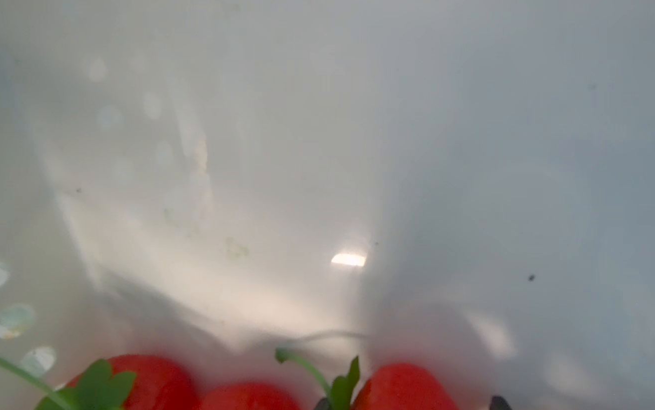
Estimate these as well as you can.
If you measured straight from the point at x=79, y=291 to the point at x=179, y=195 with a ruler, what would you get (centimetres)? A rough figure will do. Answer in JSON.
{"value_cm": 6}
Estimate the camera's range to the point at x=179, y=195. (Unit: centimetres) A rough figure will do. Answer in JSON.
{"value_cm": 10}
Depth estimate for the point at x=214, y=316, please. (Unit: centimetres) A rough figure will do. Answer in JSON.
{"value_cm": 11}
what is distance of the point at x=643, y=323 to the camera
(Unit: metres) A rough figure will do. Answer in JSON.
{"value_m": 0.06}
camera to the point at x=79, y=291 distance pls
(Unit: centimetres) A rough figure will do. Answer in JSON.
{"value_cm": 13}
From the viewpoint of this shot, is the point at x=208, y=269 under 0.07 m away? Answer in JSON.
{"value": false}
